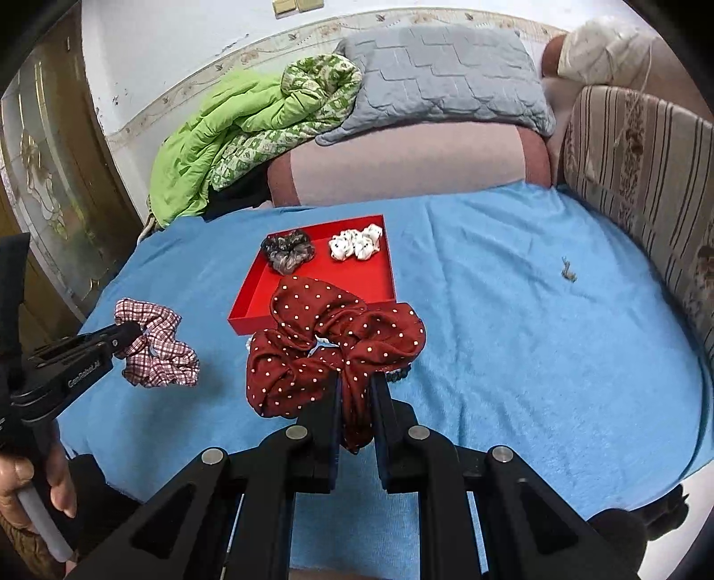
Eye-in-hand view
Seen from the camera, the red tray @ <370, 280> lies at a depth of 41 cm.
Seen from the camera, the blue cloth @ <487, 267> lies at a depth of 38 cm.
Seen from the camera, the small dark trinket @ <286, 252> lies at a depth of 46 cm.
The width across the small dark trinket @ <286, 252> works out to 8 cm.
